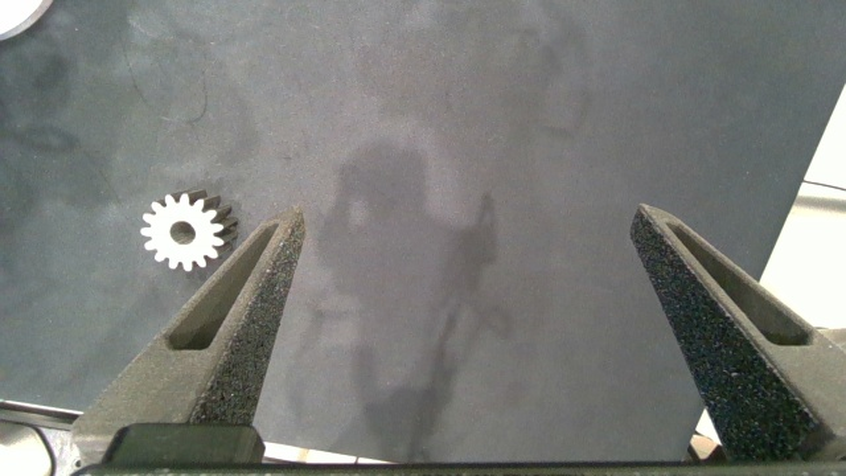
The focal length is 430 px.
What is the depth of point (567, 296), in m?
0.347
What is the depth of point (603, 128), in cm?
32.2
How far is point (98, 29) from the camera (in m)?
0.273
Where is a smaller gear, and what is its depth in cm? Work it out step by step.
Pixel: (192, 232)
Edge pixels: (172, 193), (205, 265)
Size in the image = sqrt((205 - 172)^2 + (265 - 193)^2) = 79 px
Physical size: about 5.0 cm
Distance from the camera = focal length * physical size / size in the image = 430 * 5.0 / 79 = 27.2 cm
